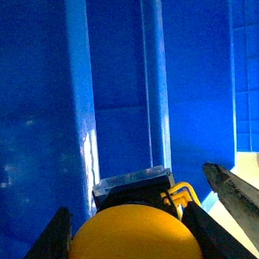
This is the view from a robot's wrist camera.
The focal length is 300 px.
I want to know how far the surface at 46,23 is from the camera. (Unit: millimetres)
211 millimetres.
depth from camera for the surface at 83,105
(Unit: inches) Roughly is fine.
8 inches.
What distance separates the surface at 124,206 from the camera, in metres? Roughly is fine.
0.08 metres.
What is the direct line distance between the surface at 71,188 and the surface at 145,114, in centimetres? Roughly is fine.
11 centimetres.
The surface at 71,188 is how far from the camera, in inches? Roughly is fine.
9 inches.
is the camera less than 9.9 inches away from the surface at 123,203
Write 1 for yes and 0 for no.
1
